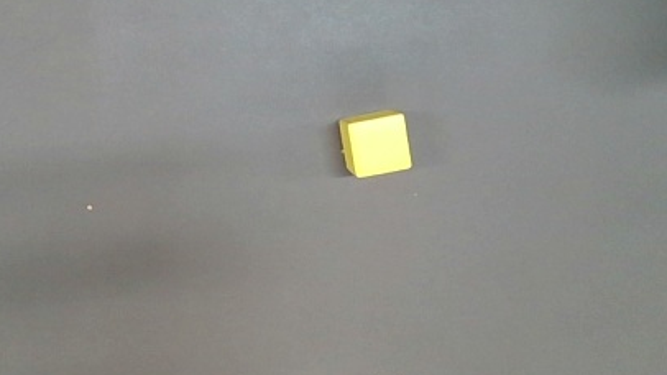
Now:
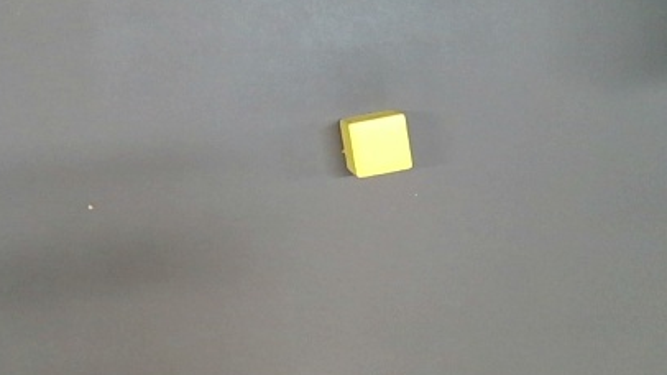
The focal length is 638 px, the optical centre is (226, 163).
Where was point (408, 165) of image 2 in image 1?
[407, 165]
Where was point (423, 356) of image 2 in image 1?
[422, 355]
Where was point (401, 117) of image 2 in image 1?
[400, 117]
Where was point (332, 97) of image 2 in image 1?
[331, 97]
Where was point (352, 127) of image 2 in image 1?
[351, 127]
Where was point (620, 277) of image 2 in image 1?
[619, 276]
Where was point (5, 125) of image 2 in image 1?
[5, 126]
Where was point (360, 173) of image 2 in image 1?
[359, 173]
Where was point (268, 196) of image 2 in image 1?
[268, 196]
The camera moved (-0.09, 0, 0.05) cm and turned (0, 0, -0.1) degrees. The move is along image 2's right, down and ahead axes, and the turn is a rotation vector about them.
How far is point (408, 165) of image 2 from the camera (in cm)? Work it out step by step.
In image 1: (407, 165)
Lens distortion: small
With the camera's turn undone = (407, 165) rotated by (0, 0, 0.1) degrees = (407, 165)
Shift in x = 407 - 408 = -1 px, too small to triangulate
Estimated depth ≈ 54.7 cm
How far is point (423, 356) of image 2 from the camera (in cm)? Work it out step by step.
In image 1: (422, 355)
Lens distortion: small
With the camera's turn undone = (422, 355) rotated by (0, 0, 0.1) degrees = (422, 355)
Shift in x = 422 - 423 = -1 px, too small to triangulate
Estimated depth ≈ 62.0 cm
